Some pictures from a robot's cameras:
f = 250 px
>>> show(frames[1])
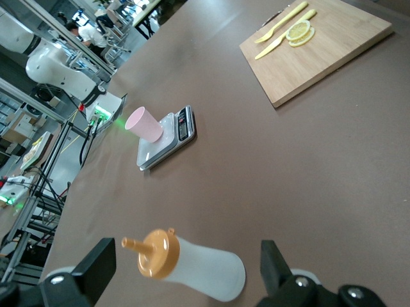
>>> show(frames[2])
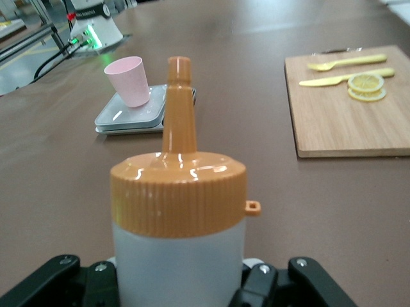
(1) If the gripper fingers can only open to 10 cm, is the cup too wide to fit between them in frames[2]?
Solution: no
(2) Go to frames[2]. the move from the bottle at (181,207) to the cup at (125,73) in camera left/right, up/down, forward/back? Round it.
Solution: 14 cm to the left, 17 cm up, 39 cm forward
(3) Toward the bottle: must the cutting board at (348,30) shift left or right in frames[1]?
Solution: left
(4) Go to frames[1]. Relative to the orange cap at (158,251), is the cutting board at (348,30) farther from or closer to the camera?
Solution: farther
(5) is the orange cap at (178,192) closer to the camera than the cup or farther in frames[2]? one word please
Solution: closer
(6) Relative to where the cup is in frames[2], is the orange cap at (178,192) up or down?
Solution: down
